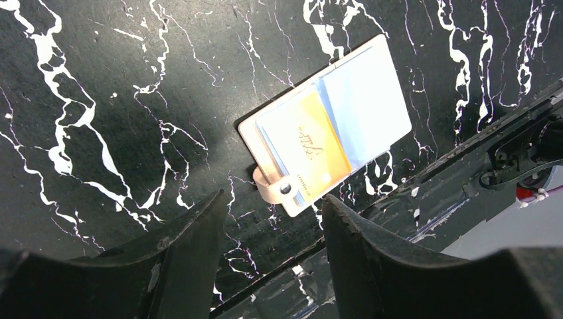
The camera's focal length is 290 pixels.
On which side, left or right, of the fingers is the wallet? Answer in a sentence.
Answer:
To bring the tool in line with the wallet, nudge it right.
With 4 centimeters more along my pointing direction, would I still be short of the wallet?
Answer:
Yes.
